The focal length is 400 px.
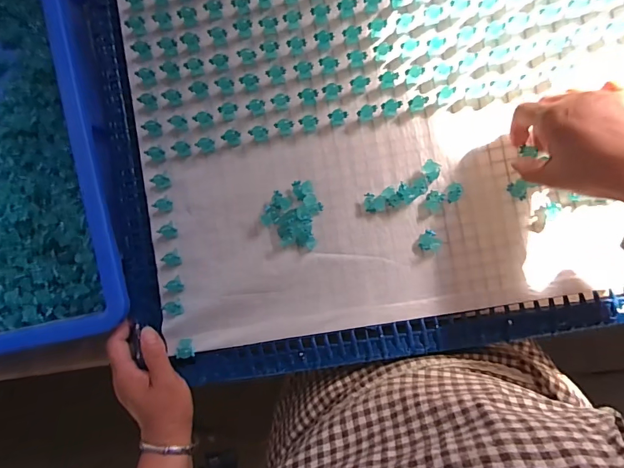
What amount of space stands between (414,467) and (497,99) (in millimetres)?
318

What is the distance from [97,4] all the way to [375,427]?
46.0cm

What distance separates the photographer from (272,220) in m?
0.38

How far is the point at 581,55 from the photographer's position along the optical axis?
0.37m

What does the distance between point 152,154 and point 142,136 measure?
0.03m

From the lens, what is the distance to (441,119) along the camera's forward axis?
37.7 centimetres

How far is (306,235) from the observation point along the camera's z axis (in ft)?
1.21

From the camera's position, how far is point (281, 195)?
14.74 inches

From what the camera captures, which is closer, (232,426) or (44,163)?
(44,163)

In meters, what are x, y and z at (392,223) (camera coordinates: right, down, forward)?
(0.075, -0.010, 0.372)

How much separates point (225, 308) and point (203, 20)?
11.00 inches

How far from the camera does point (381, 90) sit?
0.39 metres

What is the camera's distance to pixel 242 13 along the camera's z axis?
39.3cm

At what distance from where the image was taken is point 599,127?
0.28 meters

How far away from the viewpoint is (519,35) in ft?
1.24

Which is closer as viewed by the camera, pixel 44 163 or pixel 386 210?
pixel 386 210

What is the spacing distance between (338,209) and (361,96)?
0.11 metres

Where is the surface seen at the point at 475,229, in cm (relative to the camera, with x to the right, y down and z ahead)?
(14.8, -0.4, 36.4)

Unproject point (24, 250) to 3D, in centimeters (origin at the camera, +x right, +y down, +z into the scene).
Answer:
(-30.5, 1.7, 42.8)

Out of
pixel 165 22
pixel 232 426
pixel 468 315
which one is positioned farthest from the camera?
pixel 232 426

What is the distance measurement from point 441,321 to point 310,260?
13.0 centimetres

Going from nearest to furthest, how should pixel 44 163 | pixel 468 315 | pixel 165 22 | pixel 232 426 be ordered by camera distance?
pixel 468 315, pixel 165 22, pixel 44 163, pixel 232 426

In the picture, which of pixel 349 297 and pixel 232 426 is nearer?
pixel 349 297
